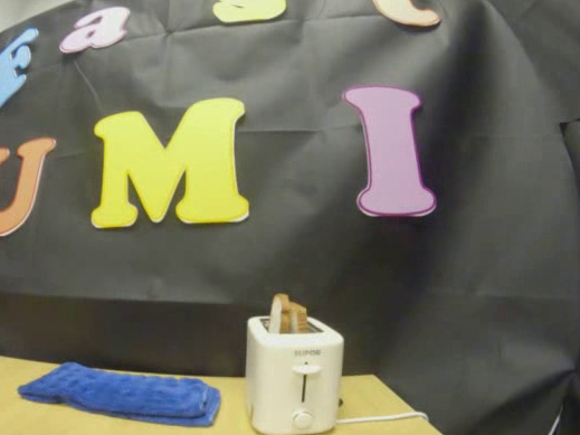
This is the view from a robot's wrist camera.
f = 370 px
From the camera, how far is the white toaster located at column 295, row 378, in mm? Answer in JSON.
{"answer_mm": 423}
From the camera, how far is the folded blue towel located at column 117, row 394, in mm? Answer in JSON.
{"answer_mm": 487}
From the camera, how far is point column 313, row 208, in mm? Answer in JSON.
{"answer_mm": 682}
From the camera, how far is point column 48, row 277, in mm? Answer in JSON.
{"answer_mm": 677}
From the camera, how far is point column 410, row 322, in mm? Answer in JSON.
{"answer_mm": 644}
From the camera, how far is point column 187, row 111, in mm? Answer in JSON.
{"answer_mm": 763}
